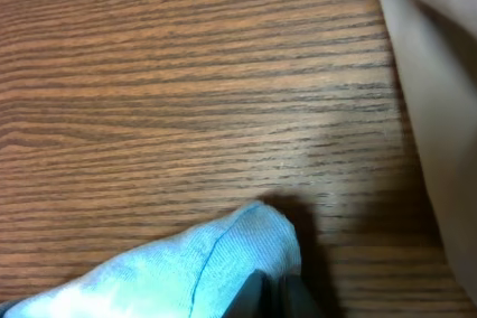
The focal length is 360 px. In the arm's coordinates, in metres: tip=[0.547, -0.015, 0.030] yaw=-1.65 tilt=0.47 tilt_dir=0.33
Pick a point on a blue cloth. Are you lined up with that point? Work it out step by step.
Blue cloth: at (136, 312)
Spot straight below the gripper: (283, 273)
Gap right in the picture ≈ -0.054 m
Gap up in the picture ≈ -0.021 m
Picture right, in the arm's axes = (cos(yaw), sin(yaw)) = (cos(-1.65), sin(-1.65)) = (-0.079, -0.997)
Picture up, in the arm's axes = (-sin(yaw), cos(yaw)) = (0.997, -0.079)
Move = gap right * picture right + gap up * picture up = -0.054 * (-0.079, -0.997) + (-0.021) * (0.997, -0.079) = (-0.017, 0.055) m
Goal = tip + move = (0.547, -0.015) + (-0.017, 0.055) = (0.530, 0.040) m
Distance to move = sqrt((-0.017)^2 + 0.055^2) = 0.058 m
Lined up (within 0.02 m)? 0.058 >= 0.02, so no
